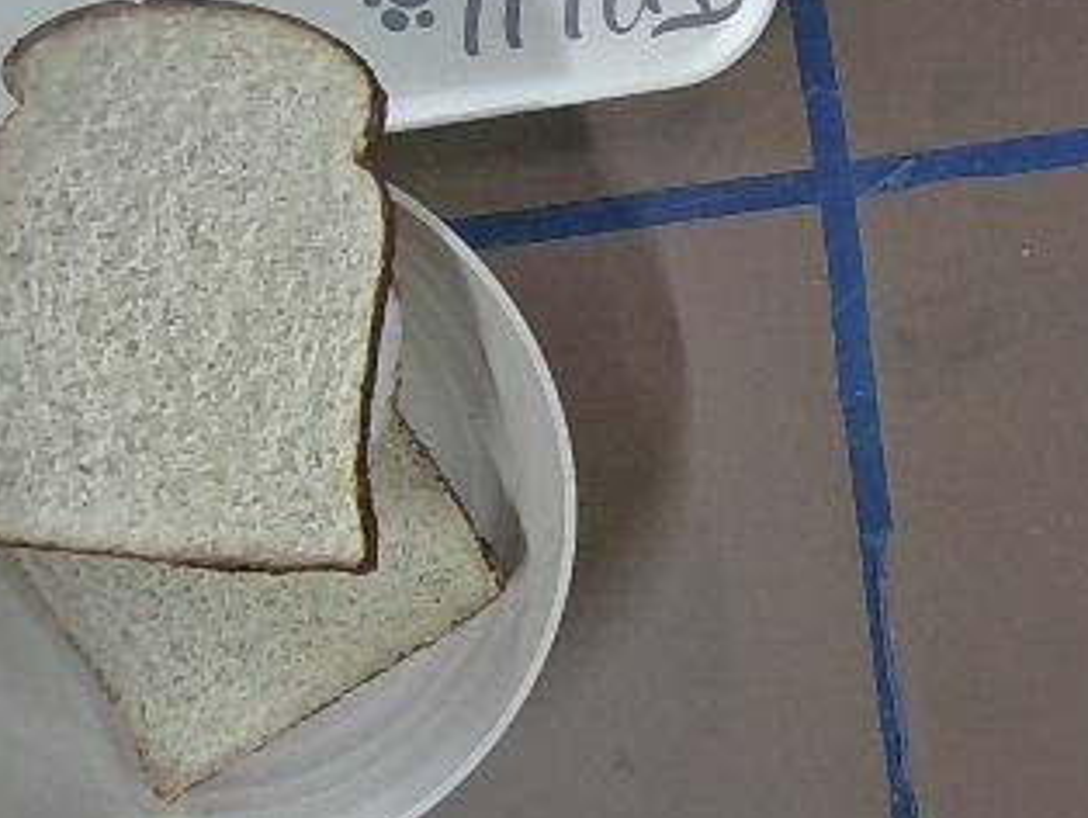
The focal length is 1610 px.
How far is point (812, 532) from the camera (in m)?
0.47
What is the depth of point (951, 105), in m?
0.45
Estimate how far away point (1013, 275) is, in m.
0.46
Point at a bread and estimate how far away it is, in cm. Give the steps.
Location: (168, 268)
Edges: (142, 556), (196, 0)
Size in the image = √((196 − 142)² + (556 − 0)²) = 559 px
Actual size ≈ 13.2 cm
Depth = focal length × actual size / size in the image = 1610 × 13.2 / 559 = 38.0 cm
